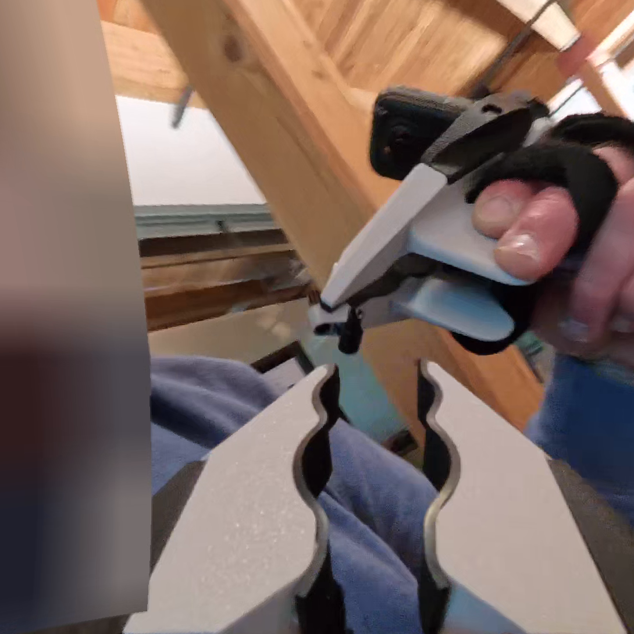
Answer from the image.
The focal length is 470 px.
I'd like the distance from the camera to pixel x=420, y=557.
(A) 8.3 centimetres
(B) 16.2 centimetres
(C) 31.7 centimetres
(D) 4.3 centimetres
C
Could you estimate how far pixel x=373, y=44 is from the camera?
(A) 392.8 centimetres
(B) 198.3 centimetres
A
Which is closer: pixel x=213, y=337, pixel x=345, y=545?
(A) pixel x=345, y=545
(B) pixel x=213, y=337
A
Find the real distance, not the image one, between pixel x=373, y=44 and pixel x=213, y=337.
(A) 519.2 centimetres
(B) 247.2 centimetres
B
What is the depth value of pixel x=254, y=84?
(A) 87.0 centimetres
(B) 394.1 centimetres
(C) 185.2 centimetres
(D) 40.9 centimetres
A
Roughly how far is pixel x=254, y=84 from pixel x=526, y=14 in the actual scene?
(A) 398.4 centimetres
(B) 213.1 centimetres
A
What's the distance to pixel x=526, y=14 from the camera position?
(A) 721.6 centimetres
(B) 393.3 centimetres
B
